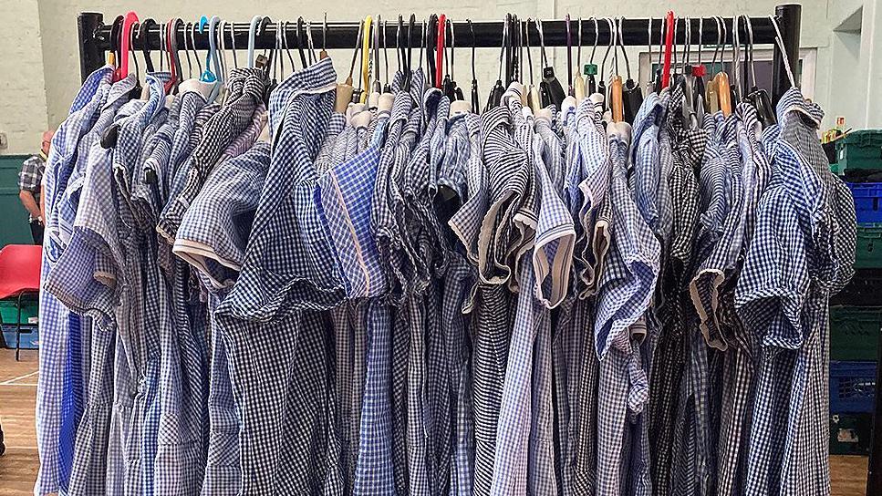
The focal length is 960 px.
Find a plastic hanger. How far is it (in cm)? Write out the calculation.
Position in the image: (688, 82)
Opposite edges: (686, 17), (690, 129)
Apparent size = sqrt((690 - 686)^2 + (129 - 17)^2) = 112 px
Physical size ≈ 21.5 cm
Depth = focal length * physical size / apparent size = 960 * 21.5 / 112 = 184.3 cm
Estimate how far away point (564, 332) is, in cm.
167.5
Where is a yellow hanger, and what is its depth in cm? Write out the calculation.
Position in the image: (366, 58)
Opposite edges: (364, 102), (368, 15)
Apparent size = sqrt((368 - 364)^2 + (102 - 15)^2) = 87 px
Physical size ≈ 16.9 cm
Depth = focal length * physical size / apparent size = 960 * 16.9 / 87 = 186.5 cm
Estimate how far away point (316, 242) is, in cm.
161.9
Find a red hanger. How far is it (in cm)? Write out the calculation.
Position in the image: (668, 49)
Opposite edges: (665, 87), (671, 10)
Apparent size = sqrt((671 - 665)^2 + (87 - 10)^2) = 77 px
Physical size ≈ 15.0 cm
Depth = focal length * physical size / apparent size = 960 * 15.0 / 77 = 187.0 cm
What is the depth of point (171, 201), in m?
1.628
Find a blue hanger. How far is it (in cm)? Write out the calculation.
Position in the image: (209, 55)
Opposite edges: (204, 15), (209, 82)
Apparent size = sqrt((209 - 204)^2 + (82 - 15)^2) = 67 px
Physical size ≈ 13.2 cm
Depth = focal length * physical size / apparent size = 960 * 13.2 / 67 = 189.1 cm
